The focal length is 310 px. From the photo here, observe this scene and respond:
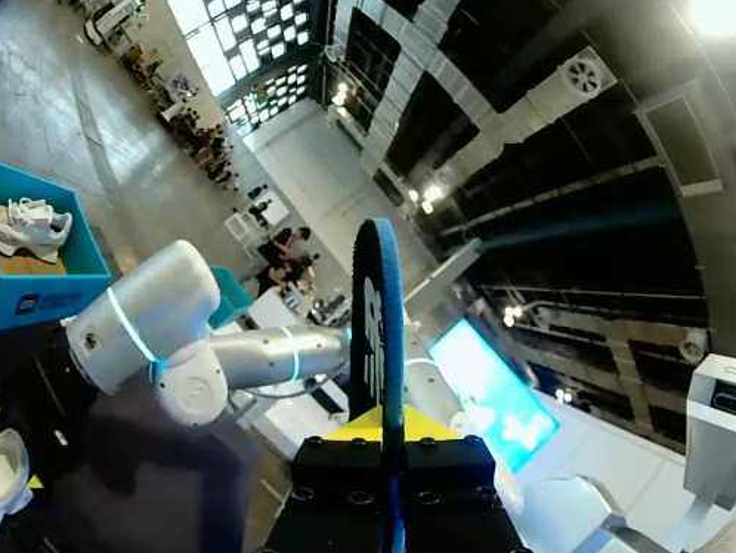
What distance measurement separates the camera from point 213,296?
1.018 ft

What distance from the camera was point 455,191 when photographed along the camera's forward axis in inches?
278.19

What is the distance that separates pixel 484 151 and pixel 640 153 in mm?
3030

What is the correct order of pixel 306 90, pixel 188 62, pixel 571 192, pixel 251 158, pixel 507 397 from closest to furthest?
pixel 507 397, pixel 571 192, pixel 188 62, pixel 251 158, pixel 306 90

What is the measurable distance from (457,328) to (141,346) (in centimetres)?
184.7

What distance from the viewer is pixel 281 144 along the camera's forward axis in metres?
8.580

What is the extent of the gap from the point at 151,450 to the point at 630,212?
532.2 centimetres

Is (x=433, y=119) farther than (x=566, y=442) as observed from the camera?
Yes

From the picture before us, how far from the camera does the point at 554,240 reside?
530.1 cm

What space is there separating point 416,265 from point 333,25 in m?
7.231

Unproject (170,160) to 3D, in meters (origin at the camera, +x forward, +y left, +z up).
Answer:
(5.463, 4.316, 2.509)

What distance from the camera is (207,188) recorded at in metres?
6.751

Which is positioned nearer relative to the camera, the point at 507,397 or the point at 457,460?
the point at 457,460

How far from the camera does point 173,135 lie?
666.8 centimetres

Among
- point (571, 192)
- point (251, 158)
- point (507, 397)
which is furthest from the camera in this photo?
point (251, 158)

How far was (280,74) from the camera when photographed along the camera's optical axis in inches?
300.64

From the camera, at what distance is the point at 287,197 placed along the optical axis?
27.159 feet

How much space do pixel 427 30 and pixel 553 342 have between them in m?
7.693

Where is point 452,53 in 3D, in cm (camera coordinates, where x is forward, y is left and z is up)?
(447.3, -142.5, 406.1)

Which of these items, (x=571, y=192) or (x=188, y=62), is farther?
(x=188, y=62)

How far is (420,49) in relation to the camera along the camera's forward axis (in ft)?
15.534

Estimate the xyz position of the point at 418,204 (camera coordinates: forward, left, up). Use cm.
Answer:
(844.2, -139.0, 199.4)

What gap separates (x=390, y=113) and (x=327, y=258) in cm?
393.1
